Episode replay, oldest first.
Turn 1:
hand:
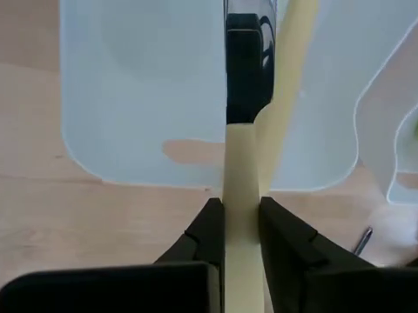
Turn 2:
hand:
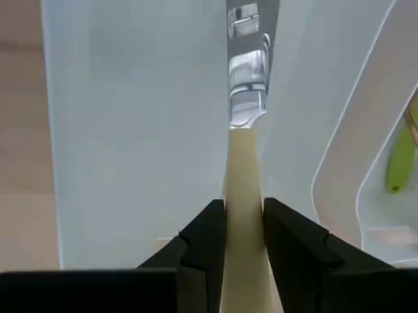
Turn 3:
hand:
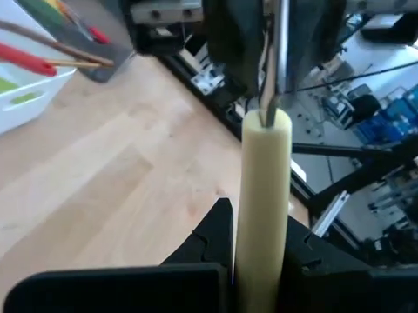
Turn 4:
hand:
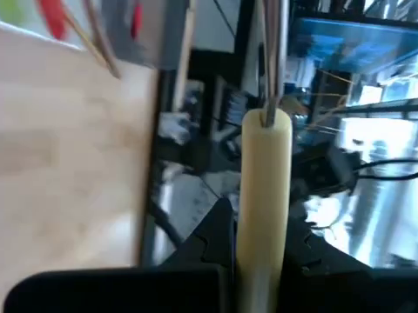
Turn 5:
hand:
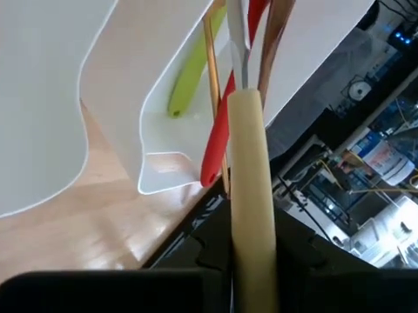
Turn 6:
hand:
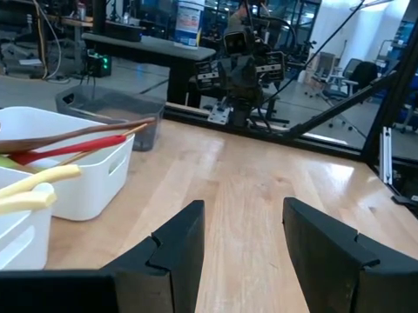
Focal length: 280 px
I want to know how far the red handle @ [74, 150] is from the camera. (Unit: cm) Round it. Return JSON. {"value_cm": 39}
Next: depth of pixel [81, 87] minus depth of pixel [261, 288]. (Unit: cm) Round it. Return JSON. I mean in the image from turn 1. {"value_cm": 9}
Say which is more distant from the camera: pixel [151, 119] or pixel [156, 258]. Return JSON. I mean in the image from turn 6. {"value": "pixel [151, 119]"}
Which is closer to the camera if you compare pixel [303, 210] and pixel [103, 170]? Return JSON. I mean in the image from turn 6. {"value": "pixel [303, 210]"}
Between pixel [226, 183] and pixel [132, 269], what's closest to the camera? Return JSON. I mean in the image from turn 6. {"value": "pixel [132, 269]"}
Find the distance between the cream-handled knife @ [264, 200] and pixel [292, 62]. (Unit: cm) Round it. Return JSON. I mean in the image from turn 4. {"value_cm": 110}
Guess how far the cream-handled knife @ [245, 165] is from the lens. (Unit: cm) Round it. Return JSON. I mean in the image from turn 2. {"value_cm": 10}
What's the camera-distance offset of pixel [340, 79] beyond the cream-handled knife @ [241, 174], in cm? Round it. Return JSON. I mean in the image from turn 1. {"value_cm": 11}
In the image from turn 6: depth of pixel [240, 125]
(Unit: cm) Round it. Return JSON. {"value_cm": 76}
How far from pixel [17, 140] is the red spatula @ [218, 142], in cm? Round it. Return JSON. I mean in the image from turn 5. {"value_cm": 14}
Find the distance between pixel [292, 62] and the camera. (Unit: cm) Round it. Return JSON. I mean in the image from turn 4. {"value_cm": 105}
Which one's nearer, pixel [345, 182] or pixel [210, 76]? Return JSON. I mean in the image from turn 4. {"value": "pixel [345, 182]"}
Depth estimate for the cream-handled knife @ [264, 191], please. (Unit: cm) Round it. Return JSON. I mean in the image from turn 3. {"value_cm": 6}
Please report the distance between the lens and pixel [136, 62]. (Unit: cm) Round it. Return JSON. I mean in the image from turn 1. {"value_cm": 17}
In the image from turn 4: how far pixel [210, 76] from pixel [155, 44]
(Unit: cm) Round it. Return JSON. {"value_cm": 46}
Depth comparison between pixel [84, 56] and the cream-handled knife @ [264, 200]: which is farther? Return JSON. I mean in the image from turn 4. {"value": "pixel [84, 56]"}
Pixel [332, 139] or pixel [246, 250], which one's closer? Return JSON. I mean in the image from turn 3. {"value": "pixel [246, 250]"}
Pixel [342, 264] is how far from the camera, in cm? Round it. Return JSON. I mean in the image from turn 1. {"value_cm": 6}
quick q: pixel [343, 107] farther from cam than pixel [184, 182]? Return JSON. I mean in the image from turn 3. {"value": true}
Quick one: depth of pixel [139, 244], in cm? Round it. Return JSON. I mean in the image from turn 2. {"value_cm": 24}
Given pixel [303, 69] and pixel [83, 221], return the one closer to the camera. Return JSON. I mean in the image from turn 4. {"value": "pixel [83, 221]"}
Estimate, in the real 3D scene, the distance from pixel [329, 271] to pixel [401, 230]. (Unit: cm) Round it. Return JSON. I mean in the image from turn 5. {"value_cm": 412}
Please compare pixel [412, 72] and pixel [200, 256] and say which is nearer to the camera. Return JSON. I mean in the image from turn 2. {"value": "pixel [200, 256]"}
